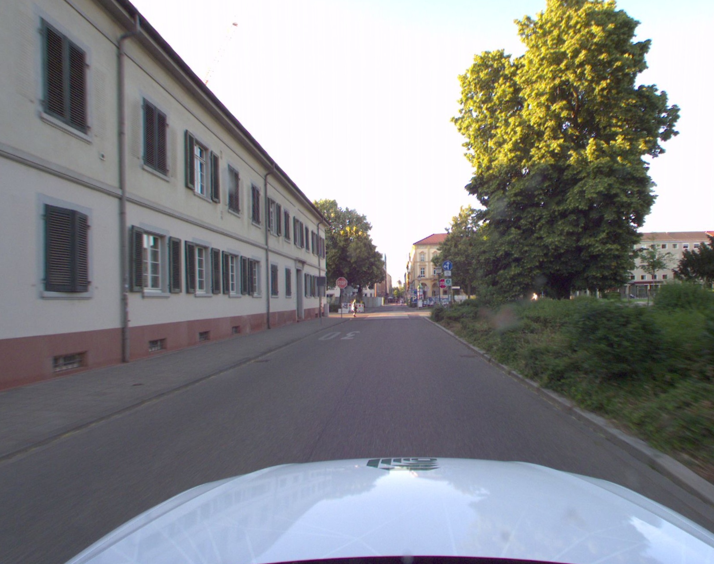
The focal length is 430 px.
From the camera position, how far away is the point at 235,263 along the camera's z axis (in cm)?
1865

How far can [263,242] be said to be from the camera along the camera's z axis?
72.4 feet

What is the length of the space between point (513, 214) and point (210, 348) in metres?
18.7

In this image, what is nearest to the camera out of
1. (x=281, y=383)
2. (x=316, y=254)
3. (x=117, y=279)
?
(x=281, y=383)

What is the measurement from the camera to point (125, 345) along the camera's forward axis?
1078 cm

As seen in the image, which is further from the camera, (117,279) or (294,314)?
(294,314)

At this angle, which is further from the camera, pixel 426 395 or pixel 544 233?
pixel 544 233

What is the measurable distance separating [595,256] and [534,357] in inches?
750

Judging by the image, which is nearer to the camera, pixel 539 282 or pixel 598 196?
pixel 598 196

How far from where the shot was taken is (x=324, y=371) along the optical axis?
9713 mm

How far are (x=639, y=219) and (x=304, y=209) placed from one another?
2148 centimetres

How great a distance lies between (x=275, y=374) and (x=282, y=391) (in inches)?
84.9

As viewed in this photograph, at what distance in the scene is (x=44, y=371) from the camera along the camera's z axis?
856cm

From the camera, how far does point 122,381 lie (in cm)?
871

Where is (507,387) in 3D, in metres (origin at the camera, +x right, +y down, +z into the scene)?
(2.64, 1.81, 7.24)

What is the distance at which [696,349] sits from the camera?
5221mm

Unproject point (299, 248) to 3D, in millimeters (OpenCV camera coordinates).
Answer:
(-3719, -2200, 29509)

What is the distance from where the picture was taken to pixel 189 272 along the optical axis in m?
14.3

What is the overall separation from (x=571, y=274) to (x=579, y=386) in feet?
76.2

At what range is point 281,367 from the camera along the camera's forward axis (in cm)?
1076

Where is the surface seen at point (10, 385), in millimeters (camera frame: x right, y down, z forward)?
(-5835, 1747, 7840)

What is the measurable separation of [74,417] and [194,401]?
1566 millimetres

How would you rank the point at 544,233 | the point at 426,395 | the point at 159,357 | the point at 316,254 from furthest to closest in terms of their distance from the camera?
1. the point at 316,254
2. the point at 544,233
3. the point at 159,357
4. the point at 426,395
